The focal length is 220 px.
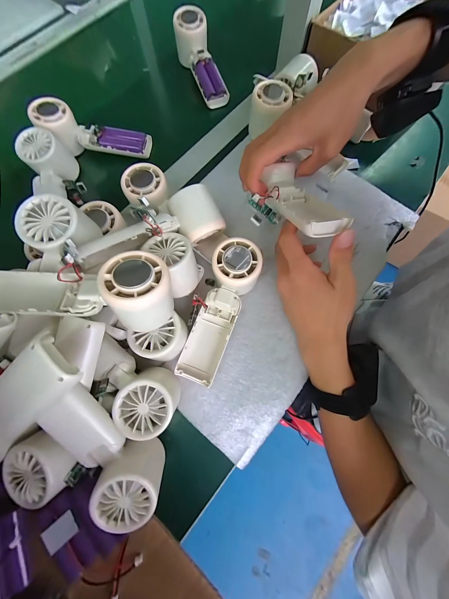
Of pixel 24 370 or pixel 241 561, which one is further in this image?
pixel 241 561

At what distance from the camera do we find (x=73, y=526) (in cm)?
20.6

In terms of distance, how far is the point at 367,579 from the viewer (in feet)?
0.65

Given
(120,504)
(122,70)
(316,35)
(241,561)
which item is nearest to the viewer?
(120,504)

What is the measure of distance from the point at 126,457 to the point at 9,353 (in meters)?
0.14

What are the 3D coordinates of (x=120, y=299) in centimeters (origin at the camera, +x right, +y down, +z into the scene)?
(-7.8, 0.0, 16.3)

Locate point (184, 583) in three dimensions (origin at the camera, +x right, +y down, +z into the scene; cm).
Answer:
(-3.9, 27.1, 20.8)

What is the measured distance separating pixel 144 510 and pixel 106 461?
0.05m

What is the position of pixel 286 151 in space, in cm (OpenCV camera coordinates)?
(6.1, -14.5, 21.4)

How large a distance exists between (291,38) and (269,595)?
1631 millimetres

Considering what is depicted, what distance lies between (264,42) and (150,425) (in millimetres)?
927

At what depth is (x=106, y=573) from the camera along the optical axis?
20.5cm

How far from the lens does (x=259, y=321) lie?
272mm

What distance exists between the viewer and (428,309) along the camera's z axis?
0.22 m

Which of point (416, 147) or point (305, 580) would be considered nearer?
point (416, 147)

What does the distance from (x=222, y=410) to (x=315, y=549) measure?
1010 mm

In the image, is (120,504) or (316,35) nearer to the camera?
(120,504)

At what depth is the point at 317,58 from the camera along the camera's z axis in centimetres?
33.7

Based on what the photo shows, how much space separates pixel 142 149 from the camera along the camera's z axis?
346mm

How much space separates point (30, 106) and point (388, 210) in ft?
1.75

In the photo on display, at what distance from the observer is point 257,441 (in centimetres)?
24.4

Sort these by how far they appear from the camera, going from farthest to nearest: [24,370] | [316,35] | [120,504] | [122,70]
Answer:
[122,70] > [316,35] > [120,504] > [24,370]

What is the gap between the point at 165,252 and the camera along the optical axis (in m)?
0.23
